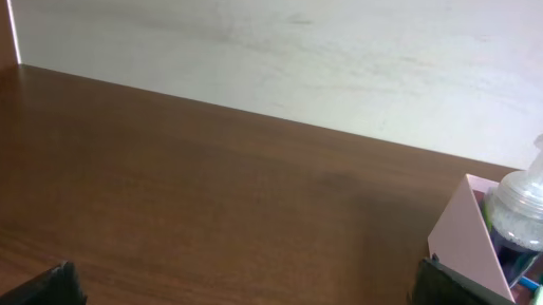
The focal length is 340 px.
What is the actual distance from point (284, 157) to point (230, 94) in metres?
0.189

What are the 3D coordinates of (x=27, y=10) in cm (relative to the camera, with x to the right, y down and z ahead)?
(-44.9, -26.3, 60.3)

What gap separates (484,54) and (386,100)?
157mm

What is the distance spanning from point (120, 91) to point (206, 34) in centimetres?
19.3

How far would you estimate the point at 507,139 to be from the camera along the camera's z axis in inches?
24.11

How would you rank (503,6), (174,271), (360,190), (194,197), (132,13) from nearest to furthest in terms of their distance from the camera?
(174,271), (194,197), (360,190), (503,6), (132,13)

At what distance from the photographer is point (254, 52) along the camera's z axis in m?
0.593

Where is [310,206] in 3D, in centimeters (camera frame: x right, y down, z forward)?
(4.6, 6.6, 42.5)

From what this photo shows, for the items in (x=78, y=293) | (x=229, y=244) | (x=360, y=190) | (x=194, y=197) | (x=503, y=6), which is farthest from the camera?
(x=503, y=6)

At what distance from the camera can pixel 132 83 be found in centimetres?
64.9

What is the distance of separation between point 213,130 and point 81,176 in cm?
21.9

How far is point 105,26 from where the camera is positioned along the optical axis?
601 mm

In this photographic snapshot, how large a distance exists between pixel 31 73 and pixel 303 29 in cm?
51.8

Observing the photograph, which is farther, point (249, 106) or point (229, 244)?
point (249, 106)

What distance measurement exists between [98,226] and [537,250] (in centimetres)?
38.1

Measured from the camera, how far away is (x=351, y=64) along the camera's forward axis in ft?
1.916

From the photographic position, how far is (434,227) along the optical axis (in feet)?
1.311

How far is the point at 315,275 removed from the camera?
0.329m

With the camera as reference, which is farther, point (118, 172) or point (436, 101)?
point (436, 101)

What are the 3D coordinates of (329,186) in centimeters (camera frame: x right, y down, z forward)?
(7.8, 4.6, 47.4)

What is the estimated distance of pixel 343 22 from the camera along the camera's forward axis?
1.819ft

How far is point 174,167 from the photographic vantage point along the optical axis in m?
0.444

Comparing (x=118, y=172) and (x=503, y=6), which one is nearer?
(x=118, y=172)
